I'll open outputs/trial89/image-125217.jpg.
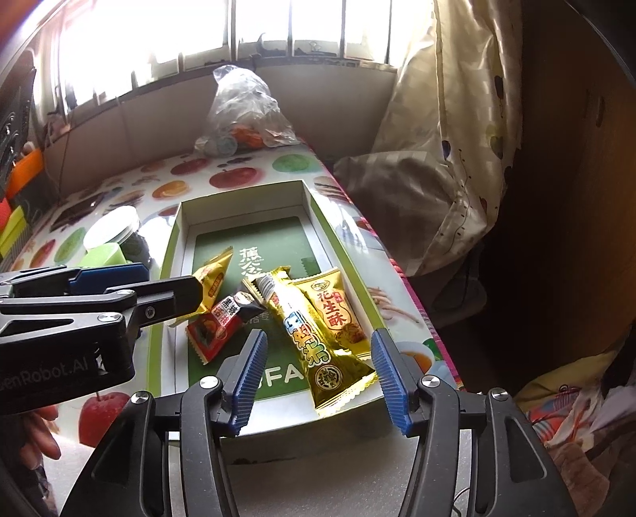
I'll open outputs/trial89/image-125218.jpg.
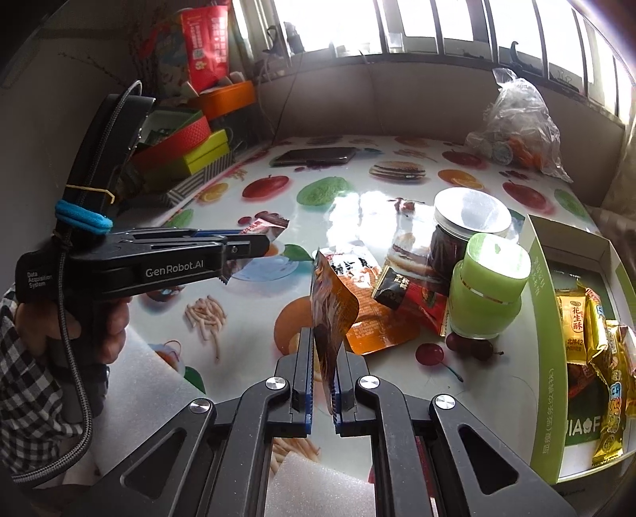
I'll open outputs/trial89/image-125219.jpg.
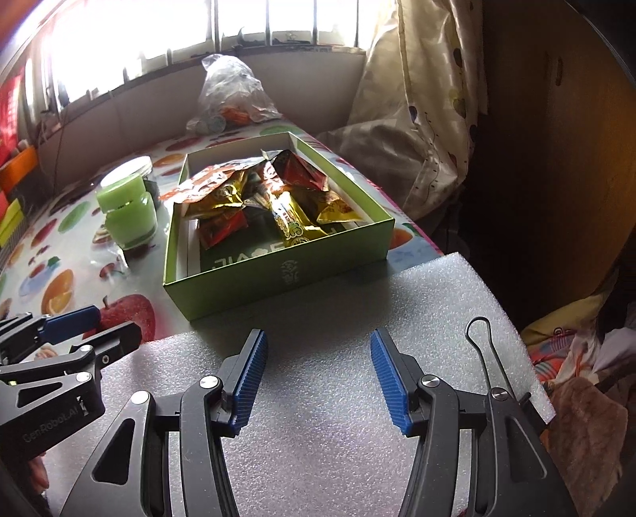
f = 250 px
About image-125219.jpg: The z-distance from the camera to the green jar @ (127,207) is 167mm.
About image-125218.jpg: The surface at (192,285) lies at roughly 253mm from the camera.
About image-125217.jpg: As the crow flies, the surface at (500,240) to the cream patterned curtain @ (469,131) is 356mm.
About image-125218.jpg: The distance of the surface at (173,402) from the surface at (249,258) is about 135mm.
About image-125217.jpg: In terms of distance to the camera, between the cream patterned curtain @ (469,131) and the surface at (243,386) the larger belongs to the cream patterned curtain @ (469,131).
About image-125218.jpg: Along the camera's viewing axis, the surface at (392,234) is 249mm out.
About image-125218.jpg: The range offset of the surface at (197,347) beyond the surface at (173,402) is 41mm.
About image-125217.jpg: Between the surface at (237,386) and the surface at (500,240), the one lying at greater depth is the surface at (500,240).
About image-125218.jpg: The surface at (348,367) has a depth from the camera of 88mm.
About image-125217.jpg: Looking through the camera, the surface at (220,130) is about 425mm away.
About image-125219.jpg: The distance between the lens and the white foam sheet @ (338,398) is 109mm.
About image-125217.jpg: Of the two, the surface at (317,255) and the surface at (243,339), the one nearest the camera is the surface at (243,339).
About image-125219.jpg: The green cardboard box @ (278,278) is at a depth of 146mm.
